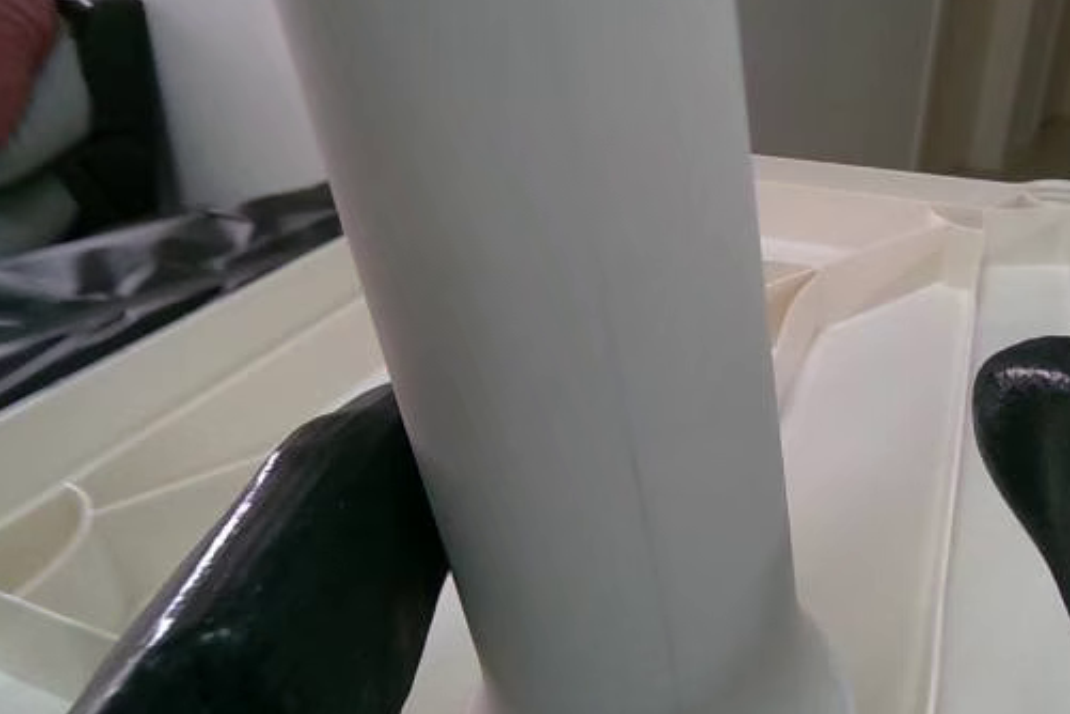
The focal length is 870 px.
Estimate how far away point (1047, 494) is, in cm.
8.4
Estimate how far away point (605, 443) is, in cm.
6.9
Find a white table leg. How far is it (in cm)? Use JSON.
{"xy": [575, 296], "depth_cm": 6.5}
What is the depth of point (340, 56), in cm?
6.2
